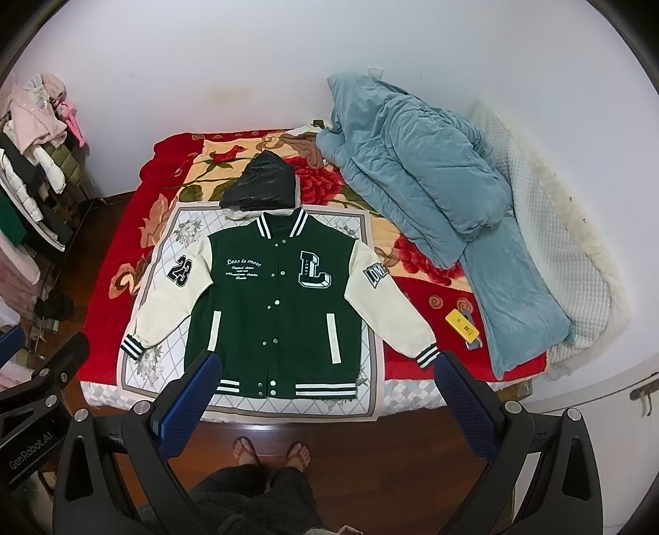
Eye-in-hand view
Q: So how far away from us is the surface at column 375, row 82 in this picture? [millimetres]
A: about 1021 mm
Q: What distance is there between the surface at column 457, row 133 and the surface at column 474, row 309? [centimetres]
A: about 75.5 cm
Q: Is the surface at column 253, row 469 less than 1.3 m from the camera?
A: yes
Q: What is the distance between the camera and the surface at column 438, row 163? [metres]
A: about 0.863 m
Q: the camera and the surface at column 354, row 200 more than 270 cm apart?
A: no
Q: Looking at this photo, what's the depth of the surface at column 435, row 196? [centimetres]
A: about 92.7 cm
